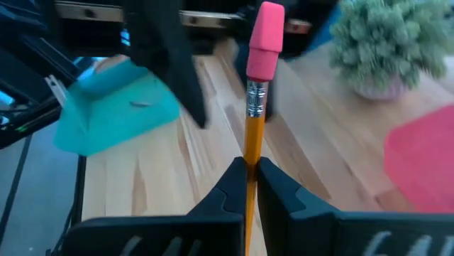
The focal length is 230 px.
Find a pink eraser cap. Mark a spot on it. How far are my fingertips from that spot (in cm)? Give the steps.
Where the fingertips would meet: pixel (254, 168), depth ~ 10.9 cm
Pink eraser cap: pixel (265, 43), depth ~ 7.9 cm
Forward = object depth - fingertip depth = 7.9 - 10.9 = -3.0 cm
Right of the fingertips ~ 0.1 cm
Down from the fingertips ~ -4.8 cm
Distance = sqrt(forward**2 + right**2 + down**2) = sqrt((-3.0)**2 + 0.1**2 + (-4.8)**2) = 5.7 cm
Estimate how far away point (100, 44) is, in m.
0.144
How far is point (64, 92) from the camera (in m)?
0.523
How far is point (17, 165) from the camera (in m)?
1.907
